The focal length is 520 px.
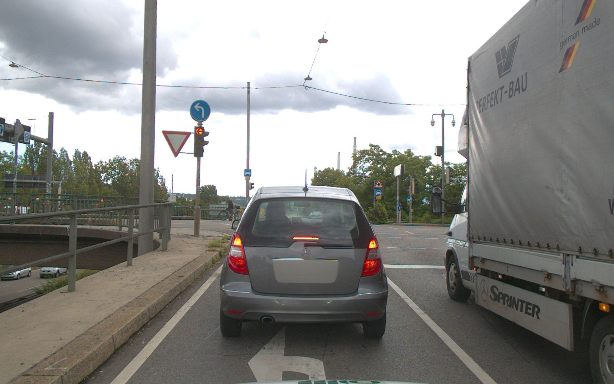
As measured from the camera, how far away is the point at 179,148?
1501 centimetres

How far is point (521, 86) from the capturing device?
16.1 feet

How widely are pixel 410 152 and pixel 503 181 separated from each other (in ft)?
188

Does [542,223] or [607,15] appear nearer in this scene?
[607,15]

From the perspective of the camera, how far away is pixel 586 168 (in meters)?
3.81

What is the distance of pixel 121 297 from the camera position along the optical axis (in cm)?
636

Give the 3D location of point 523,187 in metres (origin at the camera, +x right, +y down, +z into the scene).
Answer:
(1.97, -0.02, 4.82)

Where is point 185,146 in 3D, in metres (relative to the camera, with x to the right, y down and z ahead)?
(-3.72, -1.18, 15.19)

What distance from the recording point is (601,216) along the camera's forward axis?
12.0 ft

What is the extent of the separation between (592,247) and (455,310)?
3452 millimetres

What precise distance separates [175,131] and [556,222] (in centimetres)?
1257

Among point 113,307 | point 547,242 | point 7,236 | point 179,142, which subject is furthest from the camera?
point 7,236

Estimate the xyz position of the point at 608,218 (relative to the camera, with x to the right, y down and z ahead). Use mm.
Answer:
(2051, 191, 3571)

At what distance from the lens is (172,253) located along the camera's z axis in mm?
11035

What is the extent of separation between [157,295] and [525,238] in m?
4.40

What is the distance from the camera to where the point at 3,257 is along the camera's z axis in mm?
17806

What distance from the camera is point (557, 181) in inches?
166

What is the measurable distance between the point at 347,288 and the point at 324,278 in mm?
289

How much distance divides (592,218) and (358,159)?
69402mm

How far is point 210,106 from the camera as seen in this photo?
15.4 metres

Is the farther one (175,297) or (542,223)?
(175,297)

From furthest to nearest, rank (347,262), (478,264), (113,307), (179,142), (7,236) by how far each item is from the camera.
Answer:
(7,236) > (179,142) > (478,264) > (113,307) > (347,262)
